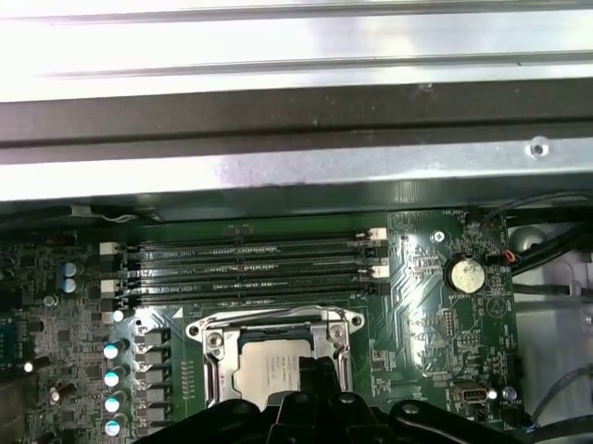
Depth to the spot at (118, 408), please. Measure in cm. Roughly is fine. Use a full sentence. The spot at (118, 408) sits 20 cm from the camera.
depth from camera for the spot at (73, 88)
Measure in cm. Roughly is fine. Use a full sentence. In camera coordinates, the spot at (73, 88) has a depth of 24 cm.
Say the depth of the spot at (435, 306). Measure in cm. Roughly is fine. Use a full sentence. The spot at (435, 306) appears at a camera distance of 22 cm.
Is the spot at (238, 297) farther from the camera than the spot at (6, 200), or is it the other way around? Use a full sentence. Of the pair the spot at (238, 297) and the spot at (6, 200), the one farther out is the spot at (238, 297).
